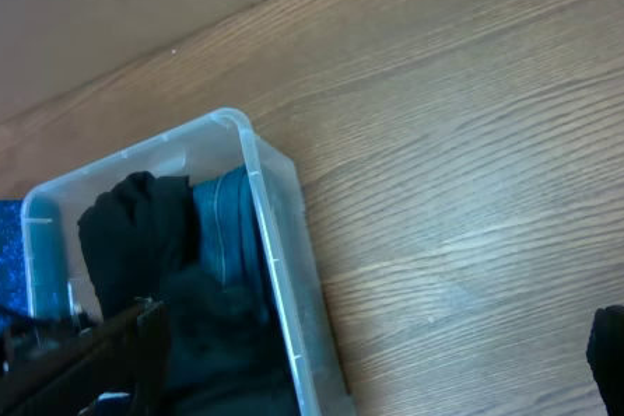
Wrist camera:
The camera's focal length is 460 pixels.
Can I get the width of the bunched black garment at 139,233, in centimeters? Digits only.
12.5
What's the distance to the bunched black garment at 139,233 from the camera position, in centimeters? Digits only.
45.1
